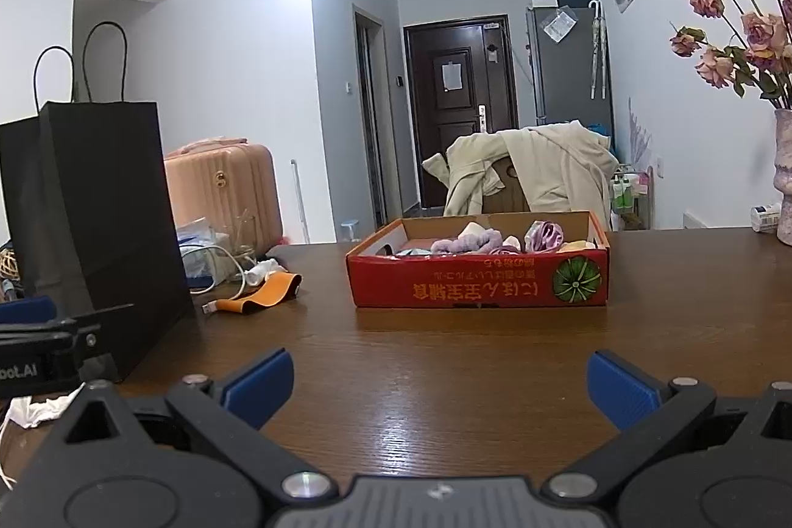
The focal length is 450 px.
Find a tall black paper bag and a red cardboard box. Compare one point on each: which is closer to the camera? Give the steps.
Tall black paper bag: pixel (83, 178), depth ≈ 38.1 cm
Red cardboard box: pixel (550, 278), depth ≈ 51.1 cm
Comparison: 38.1 < 51.1
Closer: tall black paper bag
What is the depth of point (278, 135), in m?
2.953
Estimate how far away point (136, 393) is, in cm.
38.2
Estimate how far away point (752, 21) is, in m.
0.510
